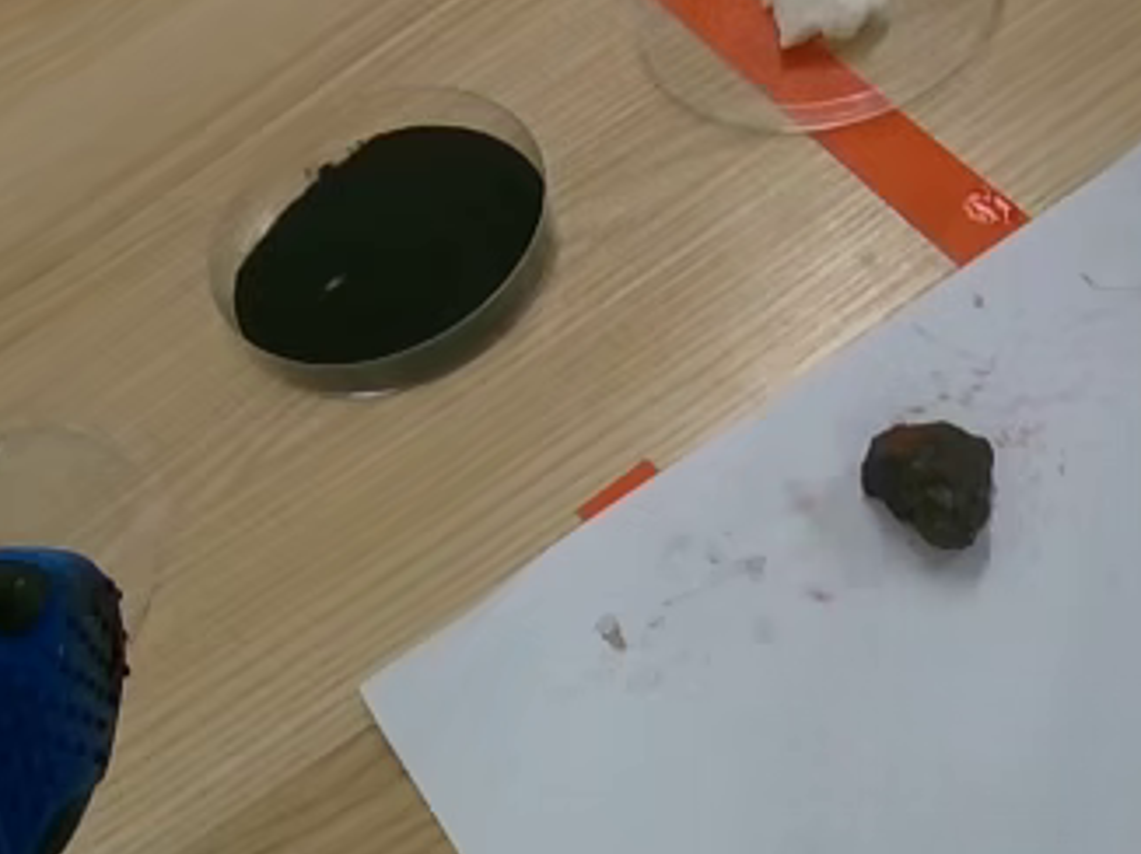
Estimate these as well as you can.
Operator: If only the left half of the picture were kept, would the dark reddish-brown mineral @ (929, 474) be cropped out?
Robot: yes
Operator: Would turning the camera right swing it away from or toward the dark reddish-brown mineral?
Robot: toward
